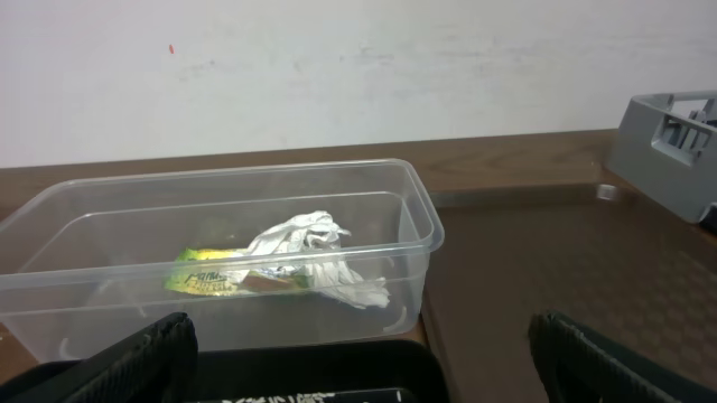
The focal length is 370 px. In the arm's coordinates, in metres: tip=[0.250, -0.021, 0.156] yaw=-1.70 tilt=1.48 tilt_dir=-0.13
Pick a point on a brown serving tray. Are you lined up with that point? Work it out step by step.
Brown serving tray: pixel (578, 250)
Going straight down, the gripper lands: below the image
Error right in the image ≈ 0.225 m
Error up in the image ≈ 0.232 m
Image right, in the arm's axes = (cos(yaw), sin(yaw)) = (cos(-1.70), sin(-1.70)) = (-0.129, -0.992)
Image up, in the arm's axes = (-sin(yaw), cos(yaw)) = (0.992, -0.129)
Move = error right × image right + error up × image up = 0.225 × (-0.129, -0.992) + 0.232 × (0.992, -0.129) = (0.201, -0.253) m
Target = tip + move = (0.250, -0.021) + (0.201, -0.253) = (0.451, -0.274) m
Distance to move = √(0.201² + (-0.253)²) = 0.323 m
Lined up (within 0.02 m)? 0.323 ≥ 0.02, so no
